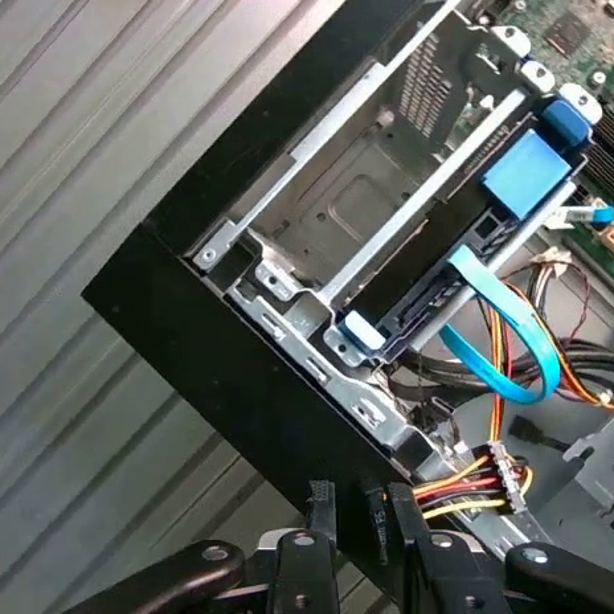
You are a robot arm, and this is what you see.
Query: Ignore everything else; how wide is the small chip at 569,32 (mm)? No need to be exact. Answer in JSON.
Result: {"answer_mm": 23}
